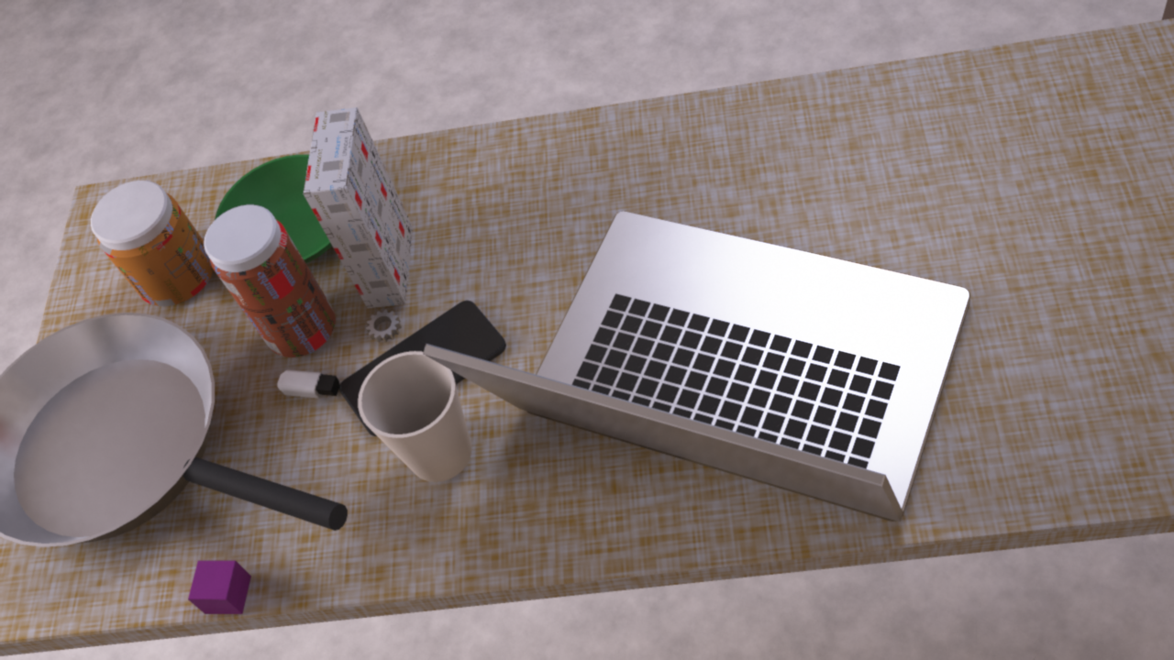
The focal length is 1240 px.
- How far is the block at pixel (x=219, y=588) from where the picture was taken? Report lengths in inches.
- 39.8 inches.
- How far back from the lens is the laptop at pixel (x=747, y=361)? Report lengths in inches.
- 42.1 inches.
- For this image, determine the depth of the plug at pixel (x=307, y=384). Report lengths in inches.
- 44.5 inches.
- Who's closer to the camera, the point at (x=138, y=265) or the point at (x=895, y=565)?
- The point at (x=138, y=265).
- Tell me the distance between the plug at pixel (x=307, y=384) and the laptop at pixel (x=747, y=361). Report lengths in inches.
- 15.7 inches.
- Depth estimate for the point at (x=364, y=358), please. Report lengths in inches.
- 45.6 inches.
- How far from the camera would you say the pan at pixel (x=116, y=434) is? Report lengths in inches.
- 45.4 inches.
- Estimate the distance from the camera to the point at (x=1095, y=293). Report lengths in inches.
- 41.8 inches.
